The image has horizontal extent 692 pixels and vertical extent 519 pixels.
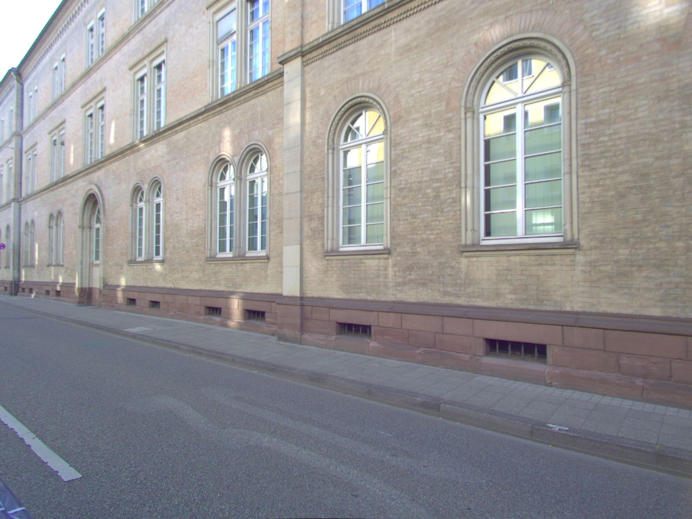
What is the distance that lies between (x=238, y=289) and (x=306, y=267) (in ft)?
9.31

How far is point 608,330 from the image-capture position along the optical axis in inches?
207

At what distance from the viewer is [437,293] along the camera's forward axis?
684 centimetres

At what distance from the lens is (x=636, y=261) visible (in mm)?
5194

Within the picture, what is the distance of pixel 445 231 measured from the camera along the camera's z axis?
22.2ft

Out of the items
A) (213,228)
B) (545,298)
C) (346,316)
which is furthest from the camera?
(213,228)

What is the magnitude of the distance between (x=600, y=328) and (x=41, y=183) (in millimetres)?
27592

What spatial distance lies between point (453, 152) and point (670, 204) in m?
2.83

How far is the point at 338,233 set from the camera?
8.42 metres

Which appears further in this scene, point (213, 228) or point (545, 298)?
point (213, 228)

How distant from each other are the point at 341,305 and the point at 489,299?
107 inches

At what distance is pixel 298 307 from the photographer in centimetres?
867

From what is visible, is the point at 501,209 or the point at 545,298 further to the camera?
the point at 501,209

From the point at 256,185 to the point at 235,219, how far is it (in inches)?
39.3

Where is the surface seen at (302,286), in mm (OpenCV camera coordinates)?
(-903, 524, 8763)

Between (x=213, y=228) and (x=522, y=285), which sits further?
(x=213, y=228)

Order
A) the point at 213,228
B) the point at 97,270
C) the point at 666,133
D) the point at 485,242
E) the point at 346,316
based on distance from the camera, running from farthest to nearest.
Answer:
the point at 97,270 → the point at 213,228 → the point at 346,316 → the point at 485,242 → the point at 666,133

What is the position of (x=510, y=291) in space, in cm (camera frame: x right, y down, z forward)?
(227, 43, 611)

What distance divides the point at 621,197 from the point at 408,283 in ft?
10.2

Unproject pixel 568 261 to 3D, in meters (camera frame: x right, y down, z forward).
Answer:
(2.82, 0.03, 5.64)

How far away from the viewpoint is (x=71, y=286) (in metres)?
19.4

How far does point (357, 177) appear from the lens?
880cm

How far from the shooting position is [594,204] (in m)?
5.49
